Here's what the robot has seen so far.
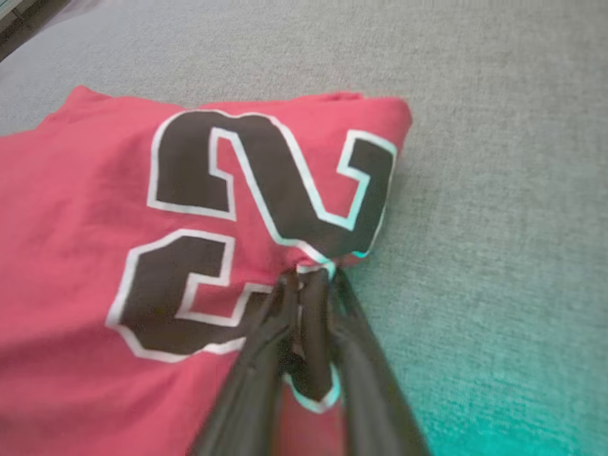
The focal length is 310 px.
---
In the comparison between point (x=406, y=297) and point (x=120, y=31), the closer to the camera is point (x=406, y=297).
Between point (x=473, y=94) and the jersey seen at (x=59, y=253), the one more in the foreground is the jersey seen at (x=59, y=253).
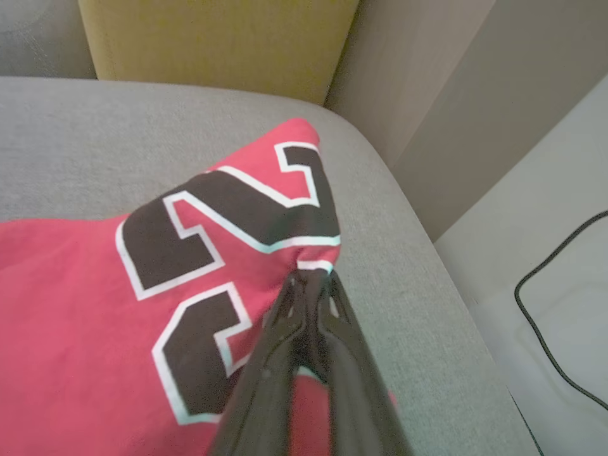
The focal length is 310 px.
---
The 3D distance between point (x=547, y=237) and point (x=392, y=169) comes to 222 mm.
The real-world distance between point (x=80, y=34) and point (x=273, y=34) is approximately 267 mm.
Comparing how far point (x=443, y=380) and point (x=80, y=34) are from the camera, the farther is point (x=80, y=34).
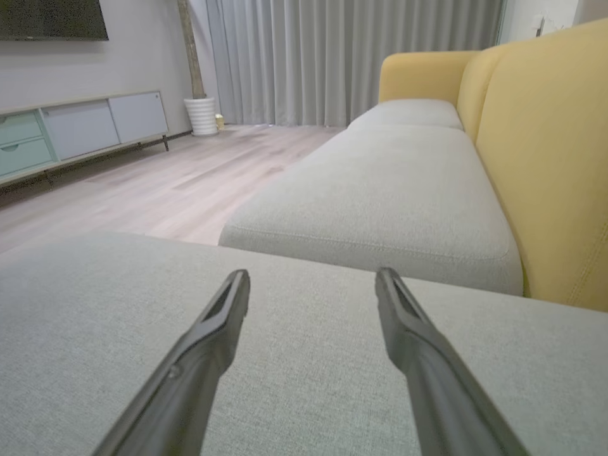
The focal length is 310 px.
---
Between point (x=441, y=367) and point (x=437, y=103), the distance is 2469 mm.
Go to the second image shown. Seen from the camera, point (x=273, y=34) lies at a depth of 372 mm.
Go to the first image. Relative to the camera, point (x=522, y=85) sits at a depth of 122 mm.
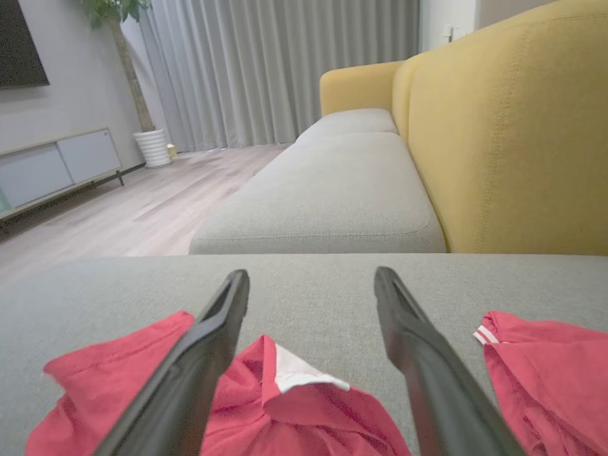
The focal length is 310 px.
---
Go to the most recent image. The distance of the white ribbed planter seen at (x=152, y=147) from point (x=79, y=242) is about 1986 mm.
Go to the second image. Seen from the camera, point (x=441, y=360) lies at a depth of 191 mm.
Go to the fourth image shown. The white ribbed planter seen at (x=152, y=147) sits 3433 mm from the camera.
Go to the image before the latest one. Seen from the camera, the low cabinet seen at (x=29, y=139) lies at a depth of 1855 mm.
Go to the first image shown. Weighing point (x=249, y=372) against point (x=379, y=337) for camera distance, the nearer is point (x=249, y=372).
